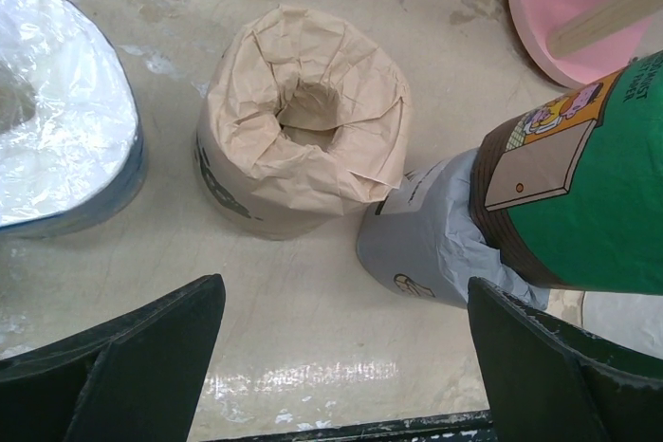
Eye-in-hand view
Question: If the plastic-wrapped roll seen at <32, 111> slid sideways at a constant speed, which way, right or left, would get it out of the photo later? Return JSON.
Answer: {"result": "right"}

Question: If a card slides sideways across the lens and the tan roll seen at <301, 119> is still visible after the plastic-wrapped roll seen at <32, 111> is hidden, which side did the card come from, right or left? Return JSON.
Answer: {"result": "left"}

